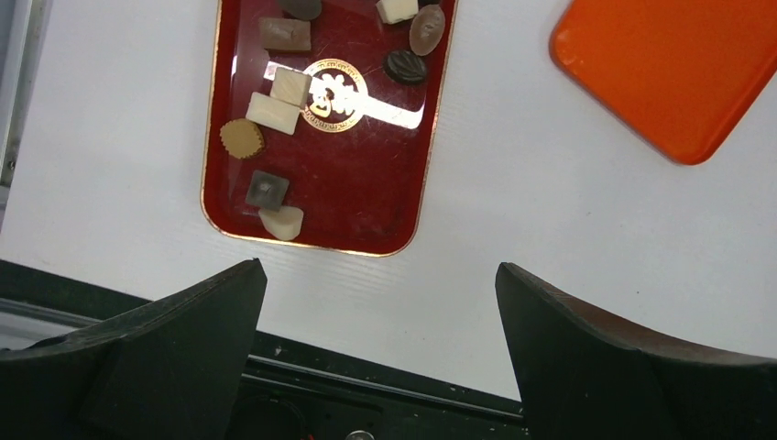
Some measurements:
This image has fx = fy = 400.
Q1. Looking at a transparency of this image from the side where it reads correctly, is the orange lid to the left or right? Answer in JSON.
A1. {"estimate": "right"}

Q2. Does the orange lid come before or after the image centre in a right-to-left scan? Answer in JSON.
A2. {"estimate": "before"}

